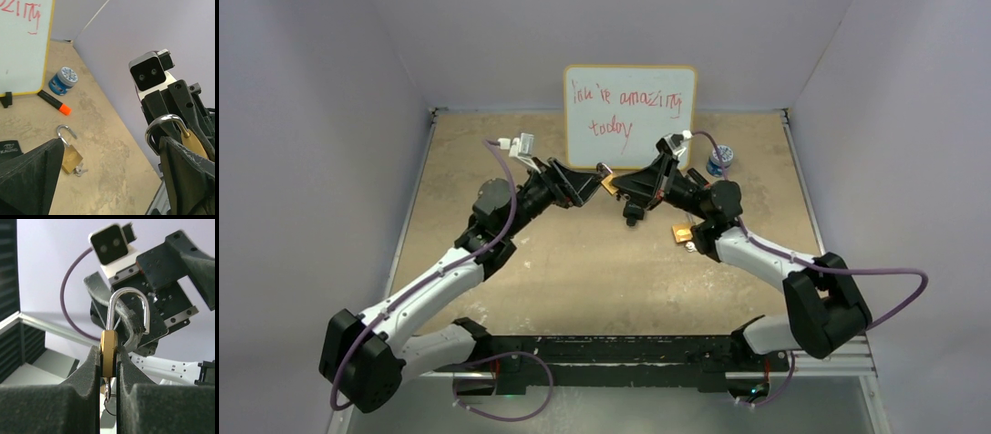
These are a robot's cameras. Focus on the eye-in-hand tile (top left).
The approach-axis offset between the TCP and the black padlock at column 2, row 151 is 0.10m.
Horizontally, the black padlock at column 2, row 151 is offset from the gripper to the left.
